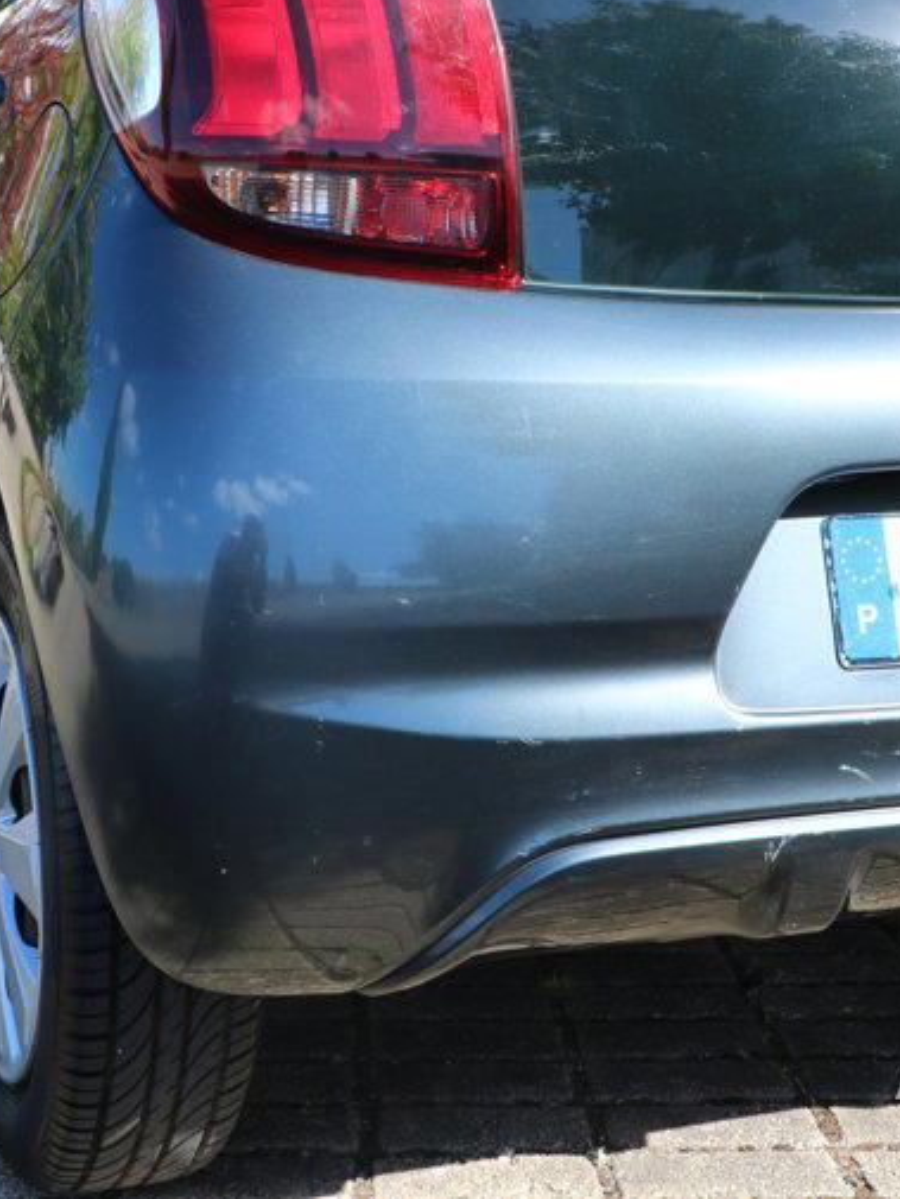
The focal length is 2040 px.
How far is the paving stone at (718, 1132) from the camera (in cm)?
250.2
